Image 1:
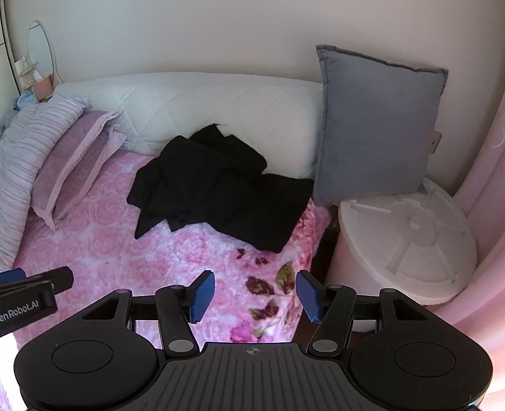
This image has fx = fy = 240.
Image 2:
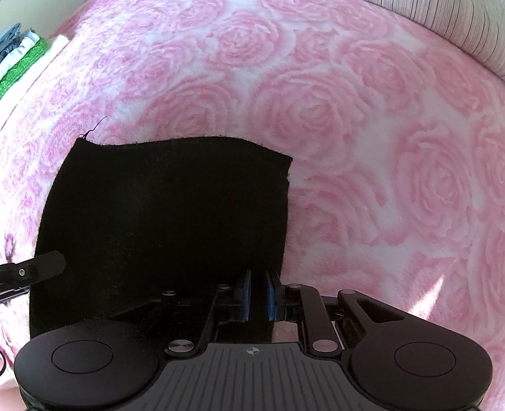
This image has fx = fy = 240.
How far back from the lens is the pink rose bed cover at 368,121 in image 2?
~0.218 m
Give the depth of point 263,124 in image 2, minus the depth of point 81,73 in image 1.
-0.707 m
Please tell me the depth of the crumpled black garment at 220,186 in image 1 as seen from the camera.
~0.578 m
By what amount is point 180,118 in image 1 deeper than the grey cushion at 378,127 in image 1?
~0.196 m
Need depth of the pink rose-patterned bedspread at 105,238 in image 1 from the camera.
~0.603 m
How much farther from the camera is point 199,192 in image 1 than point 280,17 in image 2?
0.309 m
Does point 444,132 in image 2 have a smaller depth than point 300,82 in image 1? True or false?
True
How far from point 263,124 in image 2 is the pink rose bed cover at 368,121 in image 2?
~0.107 m
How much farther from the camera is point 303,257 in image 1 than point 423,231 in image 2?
0.386 m
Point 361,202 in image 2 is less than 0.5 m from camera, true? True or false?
True
